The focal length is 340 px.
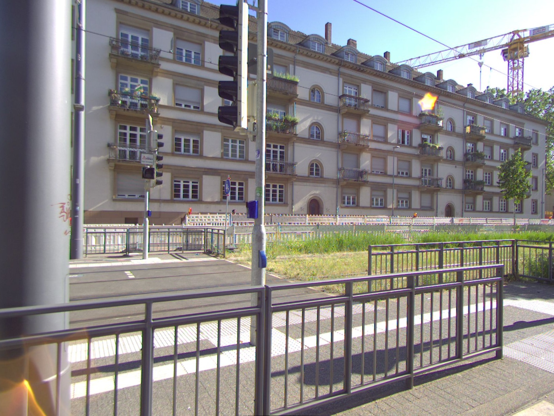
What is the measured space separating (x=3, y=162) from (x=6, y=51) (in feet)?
1.69

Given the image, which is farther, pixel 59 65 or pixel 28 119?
pixel 59 65

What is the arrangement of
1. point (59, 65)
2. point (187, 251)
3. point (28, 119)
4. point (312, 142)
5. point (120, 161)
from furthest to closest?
point (312, 142) > point (120, 161) > point (187, 251) > point (59, 65) > point (28, 119)

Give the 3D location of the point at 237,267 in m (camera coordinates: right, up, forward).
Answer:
(-1.11, -1.59, 9.55)

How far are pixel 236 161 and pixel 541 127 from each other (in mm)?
48470

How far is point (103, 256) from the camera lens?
1145cm

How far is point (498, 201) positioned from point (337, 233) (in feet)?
127

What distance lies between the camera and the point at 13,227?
5.47ft

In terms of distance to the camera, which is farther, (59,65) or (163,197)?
(163,197)

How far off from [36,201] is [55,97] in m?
0.53

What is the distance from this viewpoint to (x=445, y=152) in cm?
3905

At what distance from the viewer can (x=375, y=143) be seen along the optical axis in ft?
110

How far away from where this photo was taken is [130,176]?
23.0 meters

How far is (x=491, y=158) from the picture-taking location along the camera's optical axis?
43.1 metres

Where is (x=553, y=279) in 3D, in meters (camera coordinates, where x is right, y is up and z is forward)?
(6.34, -1.57, 7.69)

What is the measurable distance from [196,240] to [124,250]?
2.63 m

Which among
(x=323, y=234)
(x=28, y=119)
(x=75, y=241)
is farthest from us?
(x=323, y=234)

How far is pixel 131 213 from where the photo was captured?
75.1ft

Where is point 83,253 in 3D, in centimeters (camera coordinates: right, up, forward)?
(-651, -147, 1162)

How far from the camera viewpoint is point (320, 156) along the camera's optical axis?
30243 millimetres

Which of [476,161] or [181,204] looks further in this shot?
[476,161]

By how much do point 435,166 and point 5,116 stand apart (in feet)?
134

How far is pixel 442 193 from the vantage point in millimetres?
38353
